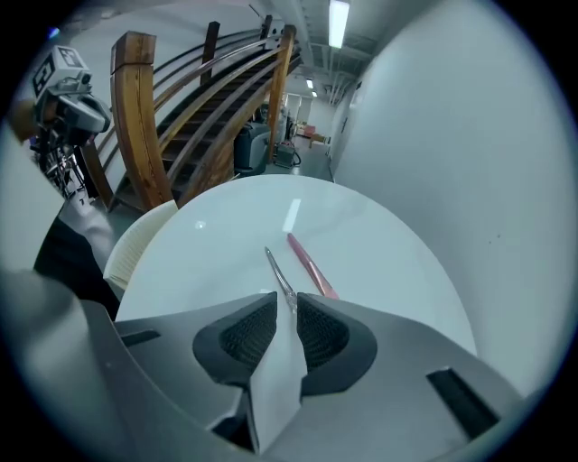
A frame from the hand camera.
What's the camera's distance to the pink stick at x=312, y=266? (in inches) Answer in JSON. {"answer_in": 6.5}
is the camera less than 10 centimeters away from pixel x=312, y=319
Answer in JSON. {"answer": true}
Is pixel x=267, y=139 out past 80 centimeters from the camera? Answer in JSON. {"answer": true}
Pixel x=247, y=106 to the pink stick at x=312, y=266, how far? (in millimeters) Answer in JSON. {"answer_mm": 1882}
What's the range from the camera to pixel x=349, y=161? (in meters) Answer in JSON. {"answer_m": 1.548}
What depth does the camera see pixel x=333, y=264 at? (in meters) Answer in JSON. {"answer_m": 0.178}
